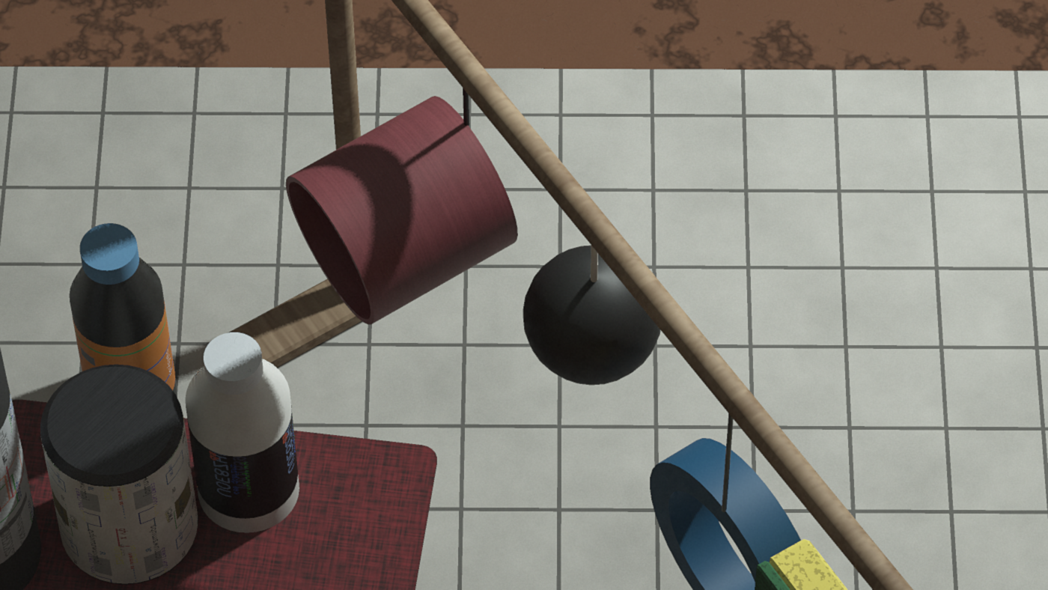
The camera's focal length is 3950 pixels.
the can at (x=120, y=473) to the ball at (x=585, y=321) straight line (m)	0.30
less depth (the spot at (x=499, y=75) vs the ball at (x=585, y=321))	ball at (x=585, y=321)
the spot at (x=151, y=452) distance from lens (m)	2.03
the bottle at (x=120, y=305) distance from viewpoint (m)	2.07
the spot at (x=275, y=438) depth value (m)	2.06
